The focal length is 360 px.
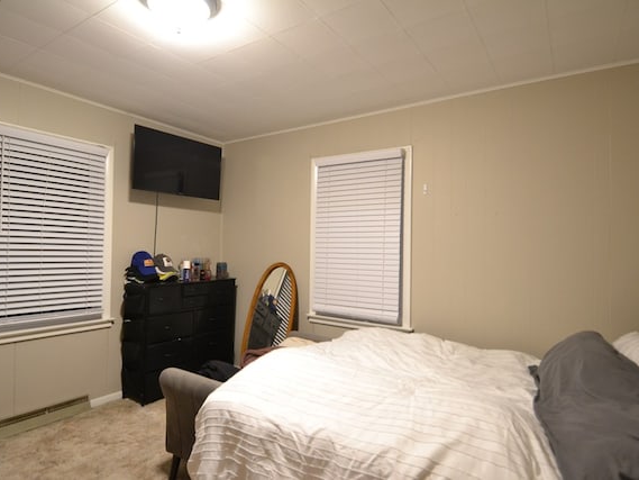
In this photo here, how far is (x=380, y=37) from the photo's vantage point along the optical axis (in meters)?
2.02

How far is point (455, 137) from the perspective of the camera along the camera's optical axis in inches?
112

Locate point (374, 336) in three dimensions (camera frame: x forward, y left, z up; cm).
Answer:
(259, -39, -68)

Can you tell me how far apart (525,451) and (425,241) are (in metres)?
1.88

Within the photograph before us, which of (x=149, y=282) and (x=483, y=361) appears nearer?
(x=483, y=361)

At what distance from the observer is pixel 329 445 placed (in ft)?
4.48

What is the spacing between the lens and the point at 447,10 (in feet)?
5.87

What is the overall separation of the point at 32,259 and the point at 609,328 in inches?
158

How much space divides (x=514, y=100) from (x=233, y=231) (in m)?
2.92

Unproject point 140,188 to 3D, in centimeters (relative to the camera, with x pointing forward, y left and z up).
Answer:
(322, 161, 46)

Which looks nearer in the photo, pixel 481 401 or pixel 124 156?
pixel 481 401

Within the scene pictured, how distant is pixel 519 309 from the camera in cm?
259

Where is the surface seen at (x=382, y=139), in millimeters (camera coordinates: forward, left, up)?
(3159, -538, 862)

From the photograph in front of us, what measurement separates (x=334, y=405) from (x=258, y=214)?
263 cm

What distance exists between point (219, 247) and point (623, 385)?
3.68m

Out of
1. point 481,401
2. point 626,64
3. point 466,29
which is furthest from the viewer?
point 626,64

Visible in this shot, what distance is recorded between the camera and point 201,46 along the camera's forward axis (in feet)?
6.92

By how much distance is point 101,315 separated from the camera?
3.11 metres

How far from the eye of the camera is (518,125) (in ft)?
8.56

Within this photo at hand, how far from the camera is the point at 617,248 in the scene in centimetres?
232

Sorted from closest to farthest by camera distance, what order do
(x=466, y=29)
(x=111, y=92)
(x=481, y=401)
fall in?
(x=481, y=401), (x=466, y=29), (x=111, y=92)

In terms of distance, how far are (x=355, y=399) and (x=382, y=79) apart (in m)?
2.07

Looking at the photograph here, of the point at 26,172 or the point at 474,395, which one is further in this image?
the point at 26,172
